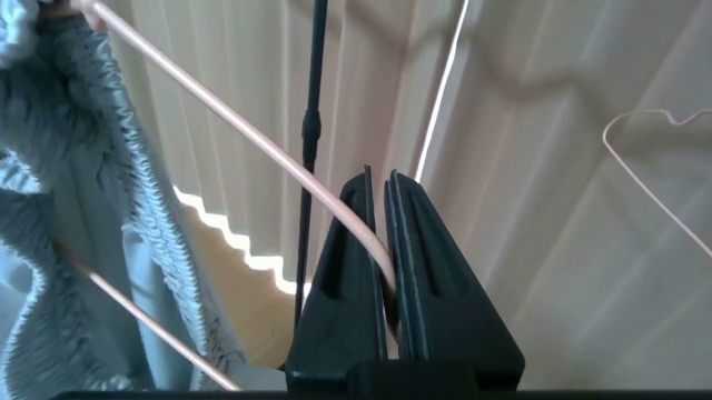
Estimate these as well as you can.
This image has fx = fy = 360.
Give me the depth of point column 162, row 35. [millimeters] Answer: 979 millimetres
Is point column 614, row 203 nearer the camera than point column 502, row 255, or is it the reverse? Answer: point column 614, row 203
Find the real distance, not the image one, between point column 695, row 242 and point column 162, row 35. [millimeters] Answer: 1244 millimetres
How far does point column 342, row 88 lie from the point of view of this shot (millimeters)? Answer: 730 millimetres
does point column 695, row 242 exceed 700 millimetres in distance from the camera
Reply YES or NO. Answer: NO
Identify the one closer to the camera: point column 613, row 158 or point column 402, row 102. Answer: point column 613, row 158
